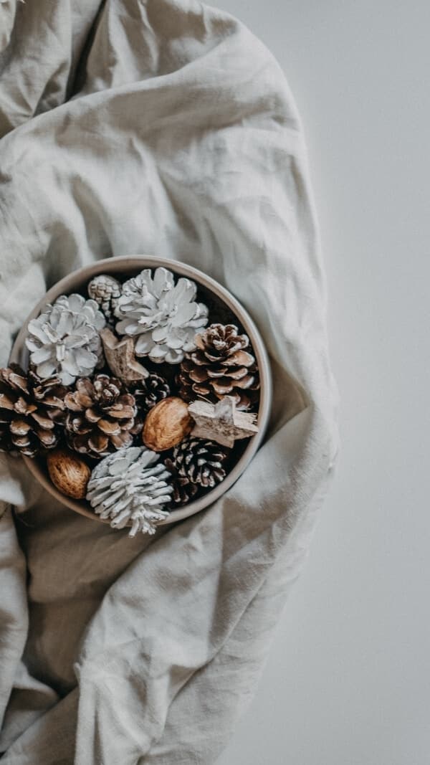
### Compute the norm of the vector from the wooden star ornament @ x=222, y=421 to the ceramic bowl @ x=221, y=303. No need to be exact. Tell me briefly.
My estimate is 93 millimetres.

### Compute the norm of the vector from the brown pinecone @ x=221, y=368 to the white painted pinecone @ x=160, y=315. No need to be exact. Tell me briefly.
My estimate is 54 millimetres.

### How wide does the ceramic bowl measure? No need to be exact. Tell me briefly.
Close to 183 millimetres.

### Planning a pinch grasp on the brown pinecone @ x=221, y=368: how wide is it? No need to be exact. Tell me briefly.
Maybe 58 millimetres.

